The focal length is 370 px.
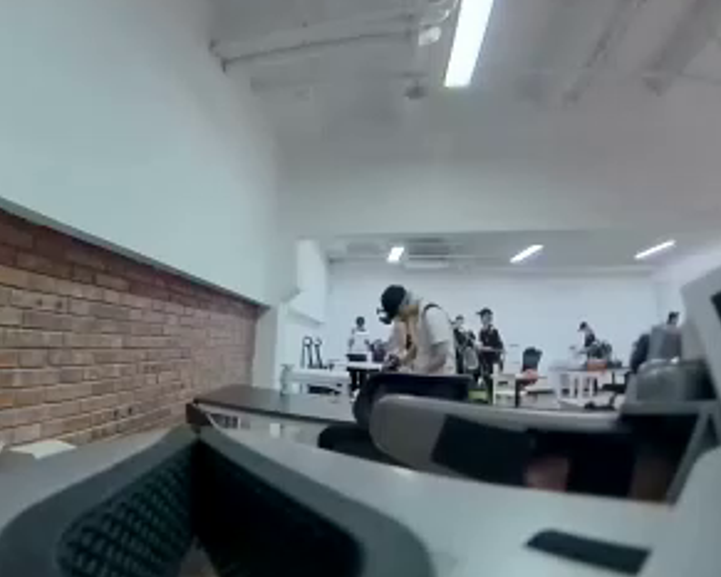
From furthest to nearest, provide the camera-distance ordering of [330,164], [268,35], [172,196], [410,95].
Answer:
[330,164] → [410,95] → [268,35] → [172,196]

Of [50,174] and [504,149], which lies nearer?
[50,174]

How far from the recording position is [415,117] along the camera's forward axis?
3749mm

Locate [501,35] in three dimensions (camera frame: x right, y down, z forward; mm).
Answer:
(1286, -1922, 2827)

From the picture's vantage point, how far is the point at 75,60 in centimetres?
74.6

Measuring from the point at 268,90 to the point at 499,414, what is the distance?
3305mm

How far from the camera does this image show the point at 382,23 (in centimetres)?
191.2

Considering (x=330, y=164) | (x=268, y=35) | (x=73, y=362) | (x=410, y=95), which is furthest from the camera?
(x=330, y=164)

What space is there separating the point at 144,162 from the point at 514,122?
3.744m

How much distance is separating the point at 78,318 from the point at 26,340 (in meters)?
0.244

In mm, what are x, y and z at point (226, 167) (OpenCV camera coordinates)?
(-780, -754, 2133)

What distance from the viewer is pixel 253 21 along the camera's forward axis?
2138mm

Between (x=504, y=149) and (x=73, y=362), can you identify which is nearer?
(x=73, y=362)

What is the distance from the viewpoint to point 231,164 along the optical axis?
222.1 cm

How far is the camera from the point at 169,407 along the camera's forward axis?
1.754 m

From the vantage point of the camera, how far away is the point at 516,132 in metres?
3.816

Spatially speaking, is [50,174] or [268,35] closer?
[50,174]

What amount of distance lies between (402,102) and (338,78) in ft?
2.944

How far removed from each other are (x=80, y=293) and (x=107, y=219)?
11.63 inches

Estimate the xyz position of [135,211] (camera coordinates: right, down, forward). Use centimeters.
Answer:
(-77.5, -27.1, 113.4)

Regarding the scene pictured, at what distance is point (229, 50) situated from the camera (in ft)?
6.344

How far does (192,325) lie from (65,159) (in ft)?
4.578

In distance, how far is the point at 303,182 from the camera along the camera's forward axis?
3.656 m
